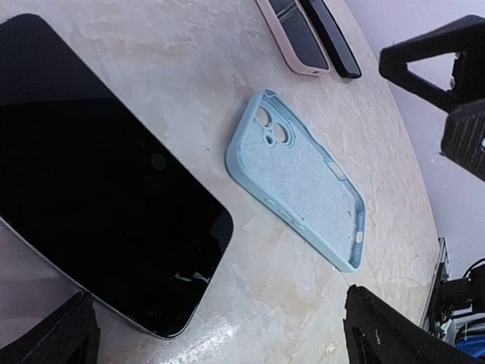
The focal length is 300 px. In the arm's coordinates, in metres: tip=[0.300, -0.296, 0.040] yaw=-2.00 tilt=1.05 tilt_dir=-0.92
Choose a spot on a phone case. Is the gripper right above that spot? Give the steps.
Phone case: pixel (274, 157)
Spot straight below the gripper: (178, 305)
Offset right in the picture ≈ 0.074 m
Offset up in the picture ≈ 0.089 m
Picture right, in the arm's axes = (cos(yaw), sin(yaw)) = (cos(-2.00), sin(-2.00)) = (-0.416, -0.909)
Picture up, in the arm's axes = (-sin(yaw), cos(yaw)) = (0.909, -0.416)
Move = offset right × picture right + offset up × picture up = 0.074 × (-0.416, -0.909) + 0.089 × (0.909, -0.416) = (0.050, -0.104) m
Target = tip + move = (0.300, -0.296) + (0.050, -0.104) = (0.350, -0.400) m
Distance to move = √(0.050² + (-0.104)²) = 0.115 m
Lined up (within 0.02 m)? 0.115 ≥ 0.02, so no
